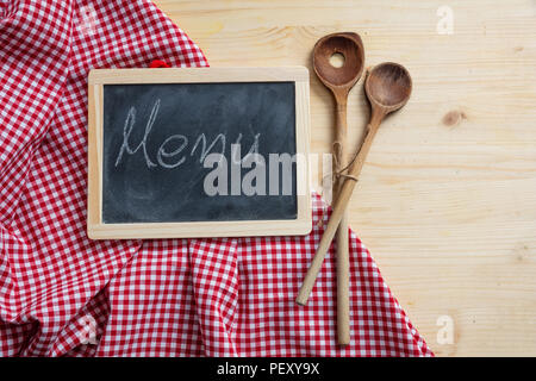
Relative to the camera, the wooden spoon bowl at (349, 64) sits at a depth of 762 millimetres.
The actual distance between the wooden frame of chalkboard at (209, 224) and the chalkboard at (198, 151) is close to 71 millimetres.
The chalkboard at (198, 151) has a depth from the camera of 746 millimetres.
